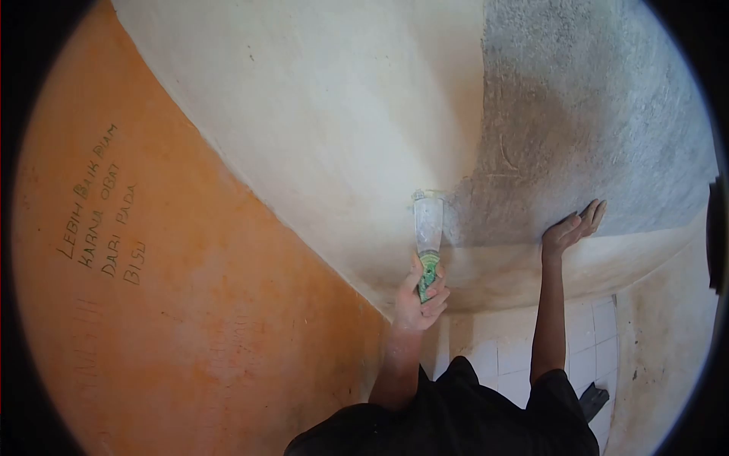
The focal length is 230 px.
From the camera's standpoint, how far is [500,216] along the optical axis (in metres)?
0.34

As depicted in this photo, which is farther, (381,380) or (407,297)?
(381,380)

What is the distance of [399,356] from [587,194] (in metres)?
0.42

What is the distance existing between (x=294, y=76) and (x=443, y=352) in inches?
60.79

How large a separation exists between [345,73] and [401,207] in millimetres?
217

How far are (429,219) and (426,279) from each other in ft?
0.29

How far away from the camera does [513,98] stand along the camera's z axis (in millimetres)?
158

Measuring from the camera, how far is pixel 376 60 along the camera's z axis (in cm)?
14.8

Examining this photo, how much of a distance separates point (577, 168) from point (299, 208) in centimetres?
42.3

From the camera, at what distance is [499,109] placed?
6.83 inches

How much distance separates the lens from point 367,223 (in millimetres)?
392

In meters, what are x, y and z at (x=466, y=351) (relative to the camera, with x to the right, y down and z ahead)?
(0.647, 0.774, 1.321)

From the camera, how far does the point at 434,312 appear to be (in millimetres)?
341

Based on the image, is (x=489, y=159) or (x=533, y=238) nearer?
(x=489, y=159)

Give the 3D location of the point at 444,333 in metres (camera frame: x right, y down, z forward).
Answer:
(0.498, 0.643, 1.394)

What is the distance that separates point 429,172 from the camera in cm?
26.8

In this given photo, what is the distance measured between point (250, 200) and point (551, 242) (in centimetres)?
52.9

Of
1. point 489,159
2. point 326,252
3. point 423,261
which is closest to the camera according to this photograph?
point 489,159

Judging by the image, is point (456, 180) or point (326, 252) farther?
point (326, 252)

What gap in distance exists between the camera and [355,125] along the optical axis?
21.4cm

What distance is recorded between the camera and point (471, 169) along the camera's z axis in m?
0.26

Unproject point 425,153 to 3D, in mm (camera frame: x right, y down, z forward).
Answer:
(62, -90, 242)

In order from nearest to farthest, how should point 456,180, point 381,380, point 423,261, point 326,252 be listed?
point 456,180, point 423,261, point 381,380, point 326,252
